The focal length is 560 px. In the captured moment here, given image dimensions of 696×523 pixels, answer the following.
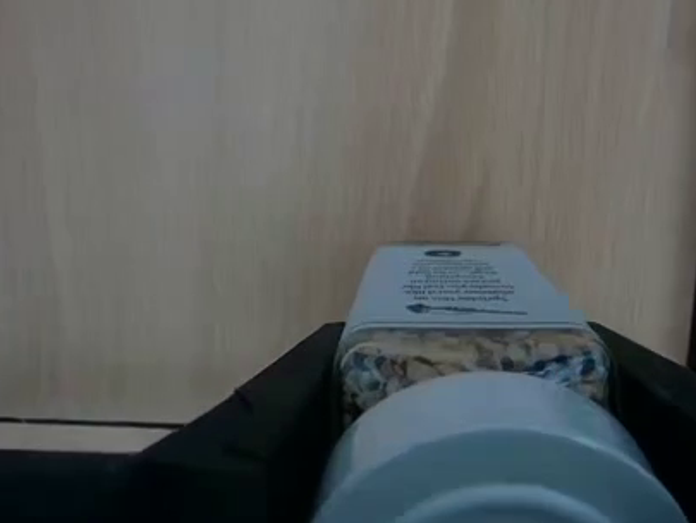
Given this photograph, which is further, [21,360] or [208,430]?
[21,360]

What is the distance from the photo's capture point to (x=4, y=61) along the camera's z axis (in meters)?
0.162

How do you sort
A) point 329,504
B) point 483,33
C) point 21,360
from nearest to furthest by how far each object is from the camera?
1. point 329,504
2. point 483,33
3. point 21,360

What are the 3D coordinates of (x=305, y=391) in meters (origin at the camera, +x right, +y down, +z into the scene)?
(-0.006, 0.017, 0.076)

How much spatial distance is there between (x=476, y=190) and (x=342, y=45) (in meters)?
0.056

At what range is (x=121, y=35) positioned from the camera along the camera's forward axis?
160 mm

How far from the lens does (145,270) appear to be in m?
0.167

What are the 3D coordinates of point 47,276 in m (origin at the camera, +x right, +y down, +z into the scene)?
(-0.085, 0.004, 0.169)

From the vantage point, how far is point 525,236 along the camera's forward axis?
16.3cm

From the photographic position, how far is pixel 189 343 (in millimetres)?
170

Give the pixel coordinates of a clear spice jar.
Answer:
(459, 310)

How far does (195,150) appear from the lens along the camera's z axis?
16.2cm

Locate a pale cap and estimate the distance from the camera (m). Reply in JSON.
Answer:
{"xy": [482, 472], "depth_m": 0.057}

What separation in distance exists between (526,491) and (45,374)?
0.161 m

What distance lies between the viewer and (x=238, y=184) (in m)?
0.162

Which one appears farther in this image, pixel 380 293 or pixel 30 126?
pixel 30 126

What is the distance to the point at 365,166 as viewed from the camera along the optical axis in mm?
160

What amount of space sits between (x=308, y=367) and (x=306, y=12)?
11.2 cm

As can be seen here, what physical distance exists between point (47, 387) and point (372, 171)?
0.382 ft
